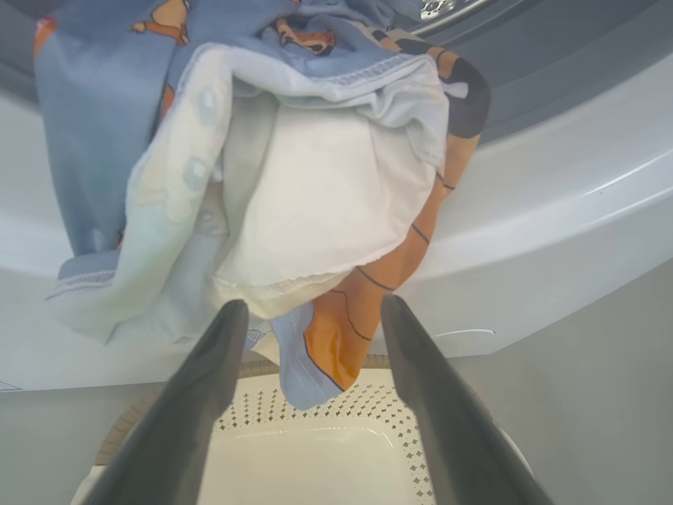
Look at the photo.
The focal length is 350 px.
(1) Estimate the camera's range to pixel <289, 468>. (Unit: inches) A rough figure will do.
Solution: 13
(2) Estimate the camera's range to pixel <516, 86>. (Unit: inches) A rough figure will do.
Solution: 6
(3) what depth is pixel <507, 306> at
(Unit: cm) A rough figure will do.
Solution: 27
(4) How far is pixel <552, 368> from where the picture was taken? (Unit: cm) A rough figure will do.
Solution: 45
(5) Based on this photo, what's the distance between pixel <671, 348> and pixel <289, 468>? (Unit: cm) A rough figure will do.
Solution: 58
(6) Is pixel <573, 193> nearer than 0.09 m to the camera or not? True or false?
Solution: False
